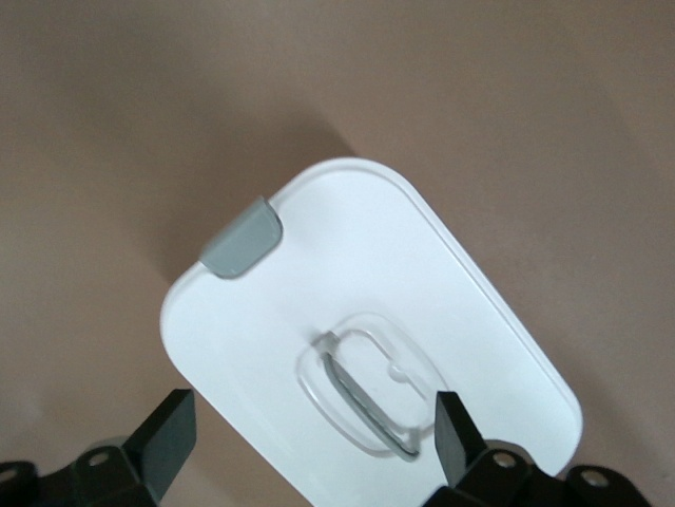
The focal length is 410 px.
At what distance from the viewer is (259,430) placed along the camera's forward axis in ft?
1.109

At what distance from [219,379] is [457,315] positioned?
193mm

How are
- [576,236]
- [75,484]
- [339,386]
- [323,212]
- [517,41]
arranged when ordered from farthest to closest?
1. [576,236]
2. [517,41]
3. [339,386]
4. [323,212]
5. [75,484]

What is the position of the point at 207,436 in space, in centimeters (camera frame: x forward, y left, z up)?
(52.2, 17.2, -22.9)

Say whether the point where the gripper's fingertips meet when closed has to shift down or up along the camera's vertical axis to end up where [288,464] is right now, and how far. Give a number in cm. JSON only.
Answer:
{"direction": "down", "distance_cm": 11.3}

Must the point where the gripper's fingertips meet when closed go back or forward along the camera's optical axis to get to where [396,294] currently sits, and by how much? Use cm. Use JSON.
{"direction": "forward", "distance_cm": 14.0}

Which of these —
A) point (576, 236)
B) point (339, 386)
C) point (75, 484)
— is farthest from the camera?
point (576, 236)

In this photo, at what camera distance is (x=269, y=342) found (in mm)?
317

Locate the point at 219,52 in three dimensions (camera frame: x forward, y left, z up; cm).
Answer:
(40.8, 12.1, 20.6)

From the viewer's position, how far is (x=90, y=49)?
411mm

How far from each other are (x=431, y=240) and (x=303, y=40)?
25.2cm

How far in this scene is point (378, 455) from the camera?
13.38 inches

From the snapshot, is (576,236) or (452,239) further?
(576,236)

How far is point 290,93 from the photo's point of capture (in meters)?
0.415

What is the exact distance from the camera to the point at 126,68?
1.359 ft

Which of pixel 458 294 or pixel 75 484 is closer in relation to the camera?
pixel 75 484

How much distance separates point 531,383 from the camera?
31.7cm

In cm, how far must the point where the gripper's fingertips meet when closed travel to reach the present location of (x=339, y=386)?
15.5

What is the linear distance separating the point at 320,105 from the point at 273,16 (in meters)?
0.094

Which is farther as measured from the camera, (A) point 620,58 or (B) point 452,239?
(A) point 620,58

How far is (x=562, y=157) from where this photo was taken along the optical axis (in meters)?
0.420

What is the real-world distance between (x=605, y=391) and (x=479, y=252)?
0.777 ft

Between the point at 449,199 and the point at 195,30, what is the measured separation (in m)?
0.309

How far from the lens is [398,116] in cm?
41.7

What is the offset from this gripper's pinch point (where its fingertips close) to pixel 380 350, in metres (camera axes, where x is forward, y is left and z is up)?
(0.153, -0.041, -0.009)

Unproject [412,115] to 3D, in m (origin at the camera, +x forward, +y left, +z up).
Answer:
(0.416, -0.074, 0.145)

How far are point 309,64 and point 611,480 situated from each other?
409mm
